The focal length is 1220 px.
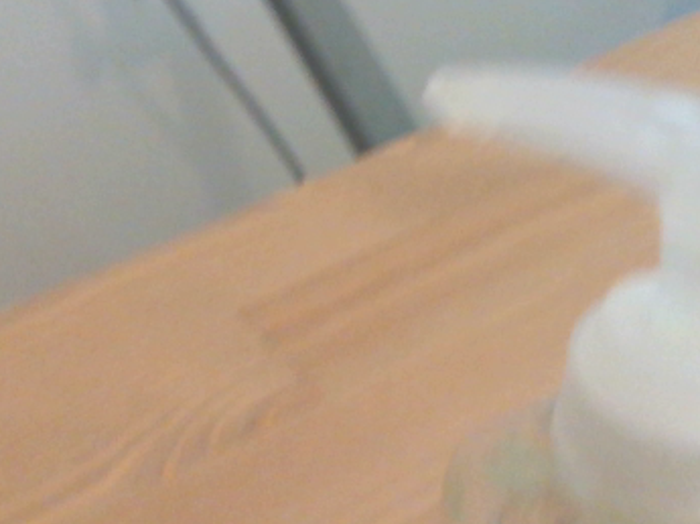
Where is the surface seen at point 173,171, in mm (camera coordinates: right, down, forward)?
(-109, -56, 755)

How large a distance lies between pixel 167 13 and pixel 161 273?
1.099ft

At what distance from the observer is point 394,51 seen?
807mm

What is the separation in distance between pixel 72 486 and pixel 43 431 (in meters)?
0.021

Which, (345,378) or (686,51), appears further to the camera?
(686,51)

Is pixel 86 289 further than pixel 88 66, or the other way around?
pixel 88 66

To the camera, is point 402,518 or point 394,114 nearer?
point 402,518

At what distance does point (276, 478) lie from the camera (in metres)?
0.321

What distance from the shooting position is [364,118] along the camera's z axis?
48.7 centimetres

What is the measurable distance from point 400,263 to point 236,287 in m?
0.052

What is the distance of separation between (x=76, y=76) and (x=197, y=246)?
31.4cm

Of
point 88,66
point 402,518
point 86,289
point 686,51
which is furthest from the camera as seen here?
point 88,66

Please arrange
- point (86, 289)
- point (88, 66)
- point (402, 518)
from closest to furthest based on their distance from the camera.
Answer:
point (402, 518)
point (86, 289)
point (88, 66)

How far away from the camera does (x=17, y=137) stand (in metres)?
0.670

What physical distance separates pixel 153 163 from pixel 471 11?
24.7 centimetres

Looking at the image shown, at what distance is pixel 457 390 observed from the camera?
34.4 centimetres

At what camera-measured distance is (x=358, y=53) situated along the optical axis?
495 millimetres

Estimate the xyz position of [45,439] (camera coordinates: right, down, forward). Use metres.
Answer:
(-0.082, 0.048, 0.332)

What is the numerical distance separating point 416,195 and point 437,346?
7.1cm

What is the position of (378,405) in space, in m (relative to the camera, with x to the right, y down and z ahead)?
(0.008, 0.039, 0.340)

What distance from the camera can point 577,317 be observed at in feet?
1.202

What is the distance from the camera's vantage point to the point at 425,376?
0.348 metres

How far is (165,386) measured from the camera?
0.346 meters
